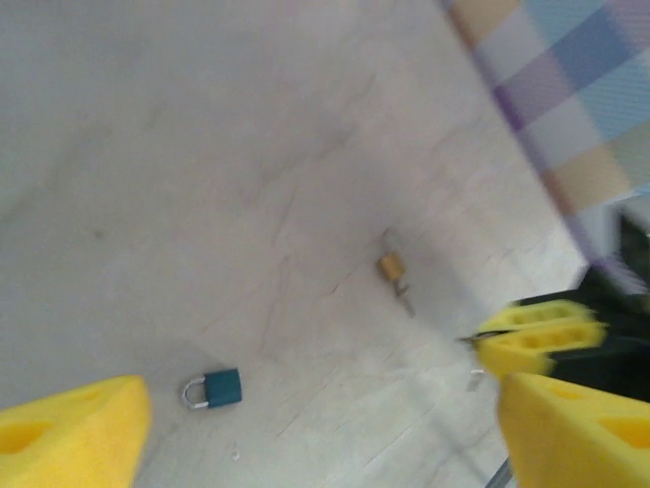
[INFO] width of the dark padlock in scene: 2.4 cm
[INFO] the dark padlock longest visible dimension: 4.1 cm
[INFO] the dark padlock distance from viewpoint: 28.6 cm
